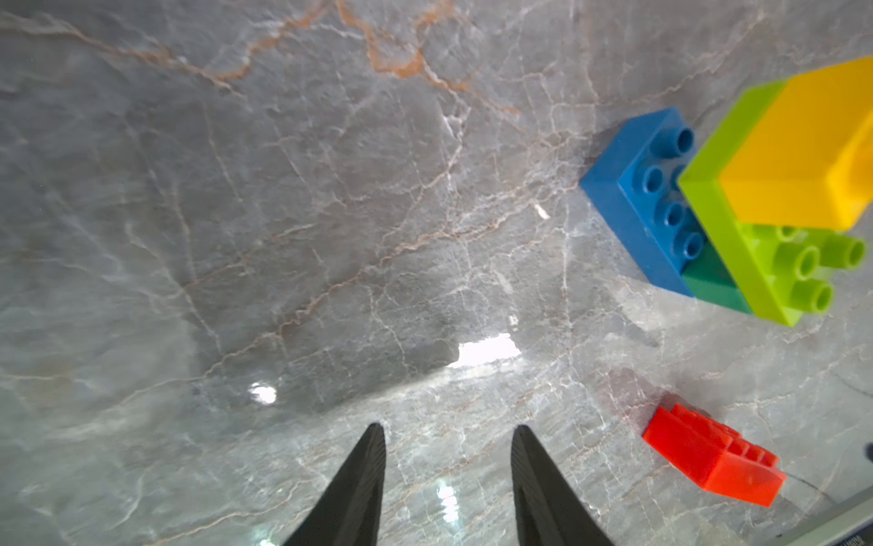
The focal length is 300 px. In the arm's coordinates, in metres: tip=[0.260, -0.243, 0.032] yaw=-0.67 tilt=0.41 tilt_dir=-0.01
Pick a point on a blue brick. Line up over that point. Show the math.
Blue brick: pixel (633, 199)
Where the gripper would land: (424, 397)
Gap right in the image ≈ 0.070 m
Gap up in the image ≈ 0.069 m
Image right, in the arm's axes = (cos(yaw), sin(yaw)) = (cos(-0.67), sin(-0.67)) = (0.784, -0.621)
Image up, in the arm's axes = (-sin(yaw), cos(yaw)) = (0.621, 0.784)
Move = gap right * image right + gap up * image up = 0.070 * (0.784, -0.621) + 0.069 * (0.621, 0.784) = (0.098, 0.011) m
New position = tip + move = (0.260, -0.243) + (0.098, 0.011) = (0.358, -0.232) m
Length of the move = sqrt(0.098^2 + 0.011^2) = 0.099 m
Already lined up (within 0.02 m)? 0.099 >= 0.02, so no
